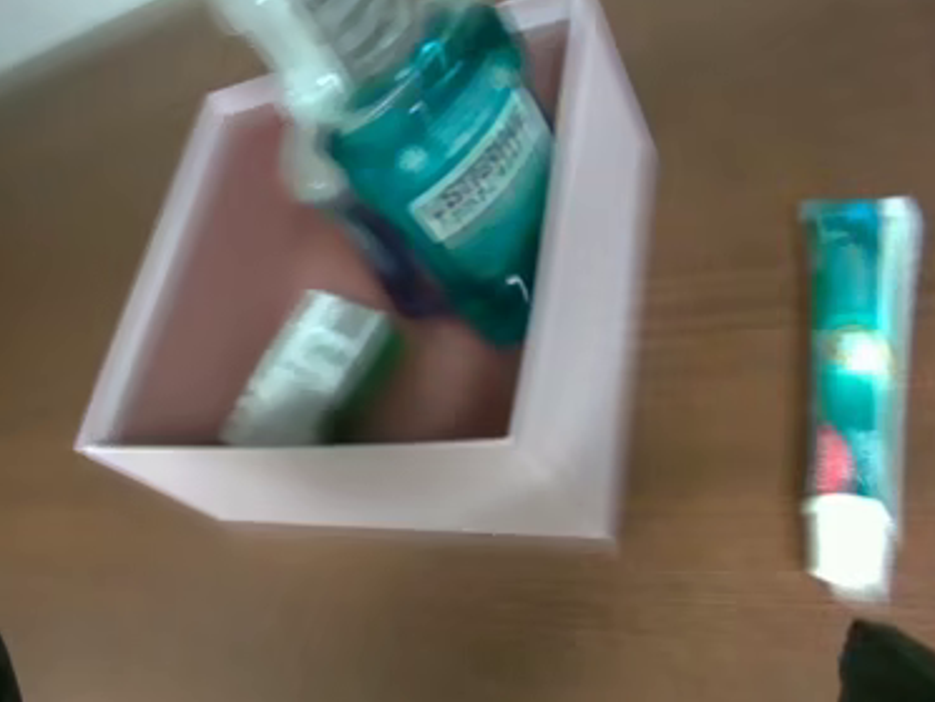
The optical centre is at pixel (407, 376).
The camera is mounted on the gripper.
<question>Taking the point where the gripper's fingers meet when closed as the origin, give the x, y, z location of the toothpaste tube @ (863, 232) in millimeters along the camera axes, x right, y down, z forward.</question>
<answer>166, -87, 200</answer>
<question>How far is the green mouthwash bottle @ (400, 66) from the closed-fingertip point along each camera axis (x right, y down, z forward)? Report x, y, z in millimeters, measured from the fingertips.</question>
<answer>-2, -134, 166</answer>
